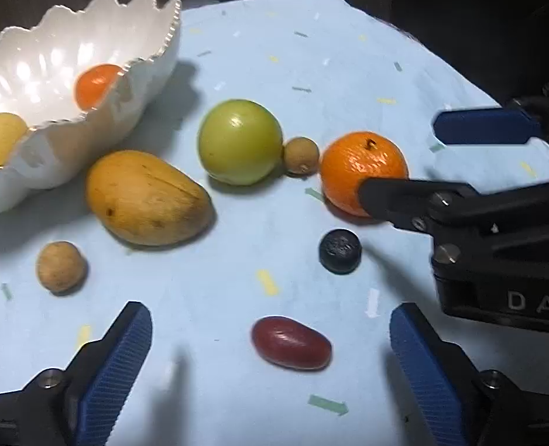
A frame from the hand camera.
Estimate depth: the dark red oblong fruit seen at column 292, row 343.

Roughly 5.3 inches.

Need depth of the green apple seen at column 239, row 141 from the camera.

Roughly 7.1 inches.

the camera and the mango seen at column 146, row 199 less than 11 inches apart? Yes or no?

Yes.

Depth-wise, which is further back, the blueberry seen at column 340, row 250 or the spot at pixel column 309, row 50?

The spot at pixel column 309, row 50.

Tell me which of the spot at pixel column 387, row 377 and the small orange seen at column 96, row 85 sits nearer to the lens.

The spot at pixel column 387, row 377.

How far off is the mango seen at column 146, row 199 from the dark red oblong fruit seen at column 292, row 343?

Roughly 3.8 inches.

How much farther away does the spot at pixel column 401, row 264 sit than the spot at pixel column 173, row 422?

Roughly 1.7 inches.

